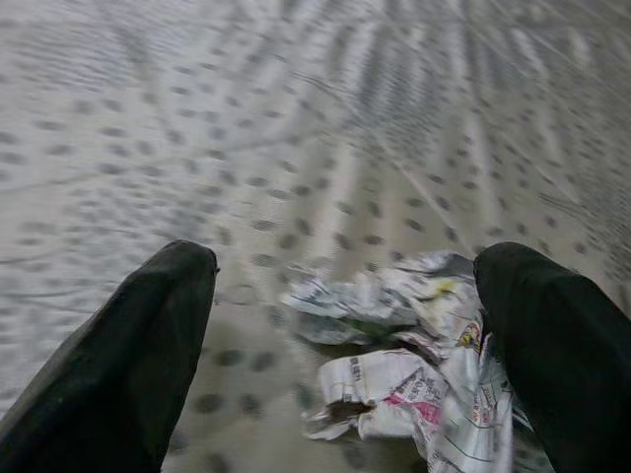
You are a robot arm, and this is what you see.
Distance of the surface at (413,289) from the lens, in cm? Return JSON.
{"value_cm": 12.4}

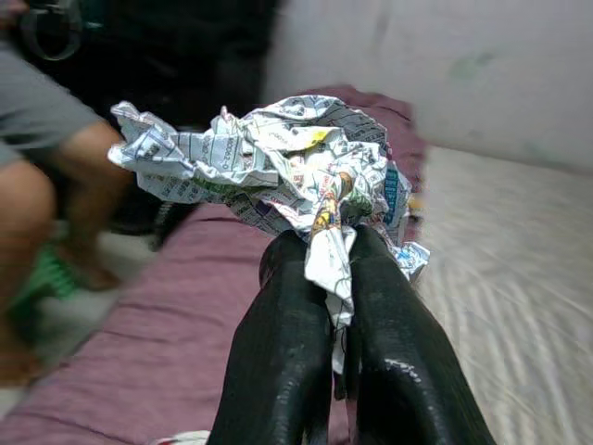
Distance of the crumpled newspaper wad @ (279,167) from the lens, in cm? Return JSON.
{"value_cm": 9.4}

